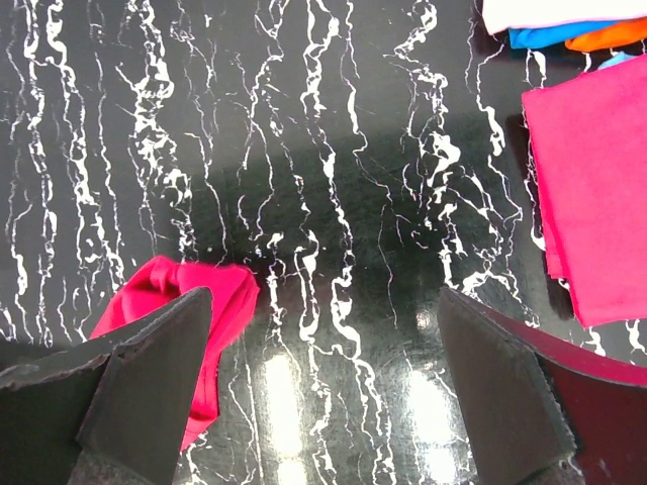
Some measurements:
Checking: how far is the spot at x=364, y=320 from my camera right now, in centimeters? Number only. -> 42.5
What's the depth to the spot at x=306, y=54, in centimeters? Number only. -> 45.6
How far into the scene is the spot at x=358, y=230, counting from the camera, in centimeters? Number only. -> 43.2
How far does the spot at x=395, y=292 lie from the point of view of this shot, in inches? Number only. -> 16.6
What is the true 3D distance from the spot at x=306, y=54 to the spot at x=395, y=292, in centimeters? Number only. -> 29.0
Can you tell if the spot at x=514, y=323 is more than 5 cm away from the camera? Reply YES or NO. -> YES.
